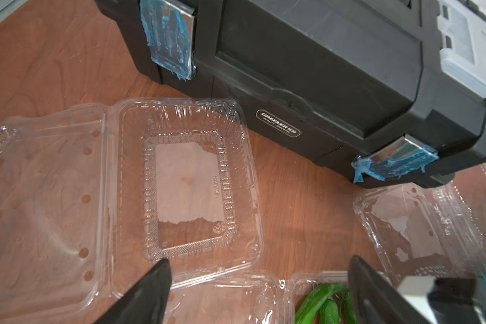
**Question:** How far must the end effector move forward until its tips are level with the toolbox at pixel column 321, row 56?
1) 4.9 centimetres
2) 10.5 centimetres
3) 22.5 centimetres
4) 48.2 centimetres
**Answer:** 2

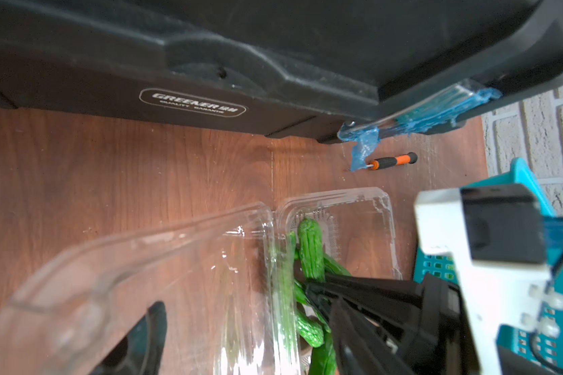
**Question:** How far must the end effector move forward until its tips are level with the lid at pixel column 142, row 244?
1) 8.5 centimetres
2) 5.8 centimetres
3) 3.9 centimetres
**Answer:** 2

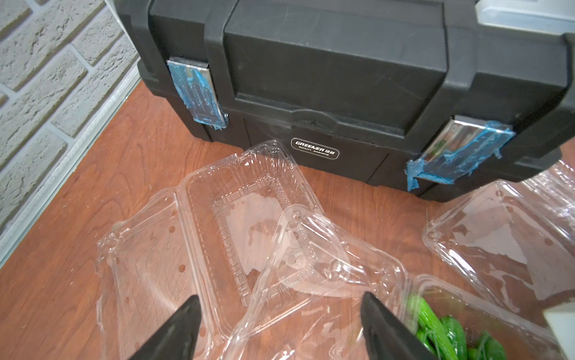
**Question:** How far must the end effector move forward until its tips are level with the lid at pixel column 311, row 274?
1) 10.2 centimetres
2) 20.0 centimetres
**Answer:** 1

